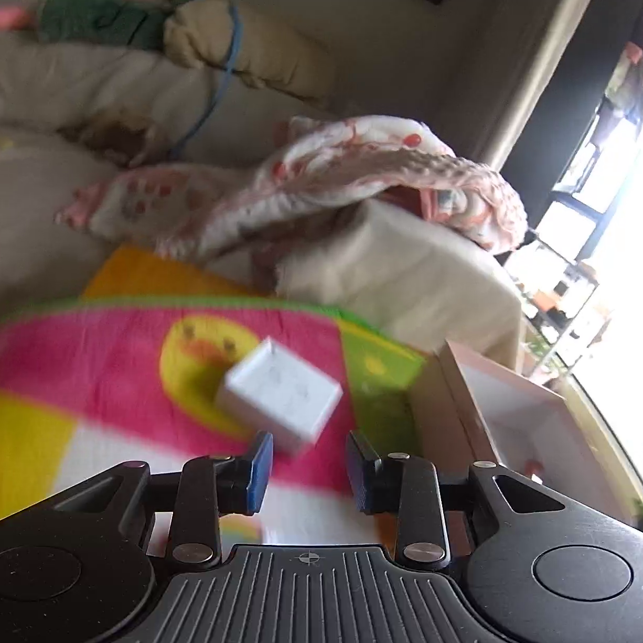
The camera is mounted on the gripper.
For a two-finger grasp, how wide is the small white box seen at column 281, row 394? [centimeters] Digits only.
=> 7.3
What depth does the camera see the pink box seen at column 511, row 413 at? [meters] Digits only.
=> 0.393
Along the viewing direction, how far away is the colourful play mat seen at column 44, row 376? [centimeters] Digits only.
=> 20.1
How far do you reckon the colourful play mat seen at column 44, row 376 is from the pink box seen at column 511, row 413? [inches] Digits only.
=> 17.2
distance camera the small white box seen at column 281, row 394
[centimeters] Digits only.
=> 25.9
